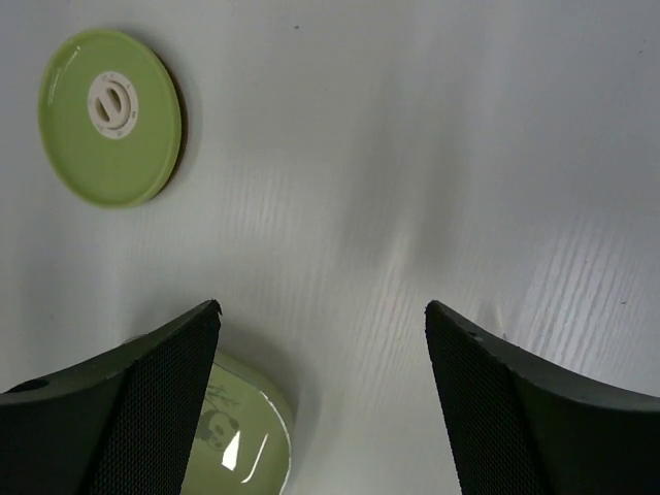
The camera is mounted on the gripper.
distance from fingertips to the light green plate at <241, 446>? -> Approx. 19.5 centimetres
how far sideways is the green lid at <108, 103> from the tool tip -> 14.4 centimetres left
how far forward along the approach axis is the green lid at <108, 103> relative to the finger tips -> Approx. 16.8 centimetres
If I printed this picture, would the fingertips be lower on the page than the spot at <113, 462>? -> No
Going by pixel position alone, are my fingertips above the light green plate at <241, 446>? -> Yes
